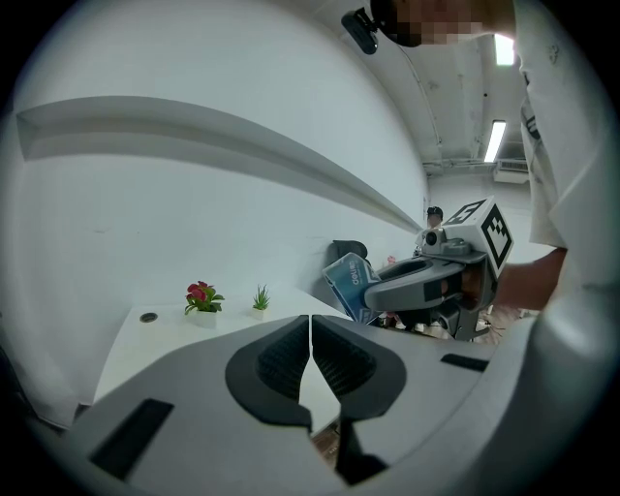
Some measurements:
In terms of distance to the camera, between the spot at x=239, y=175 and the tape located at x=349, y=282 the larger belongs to the spot at x=239, y=175.
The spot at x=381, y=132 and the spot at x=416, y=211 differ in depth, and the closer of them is the spot at x=381, y=132.
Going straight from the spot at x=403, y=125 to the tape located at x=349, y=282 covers 289 centimetres.
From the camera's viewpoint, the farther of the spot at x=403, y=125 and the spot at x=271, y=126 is the spot at x=403, y=125.
